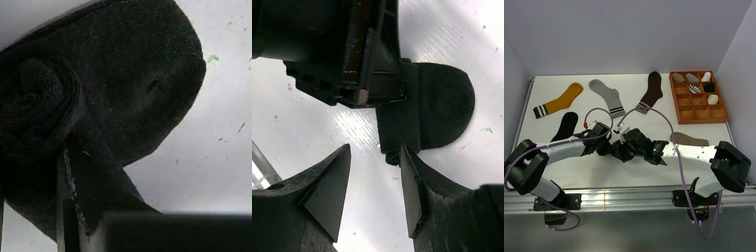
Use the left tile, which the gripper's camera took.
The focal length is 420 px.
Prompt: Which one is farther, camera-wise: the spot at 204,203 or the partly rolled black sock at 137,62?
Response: The spot at 204,203

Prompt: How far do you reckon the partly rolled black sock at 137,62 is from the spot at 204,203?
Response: 15.9 centimeters

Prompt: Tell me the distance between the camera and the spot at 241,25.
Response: 20.1 centimeters

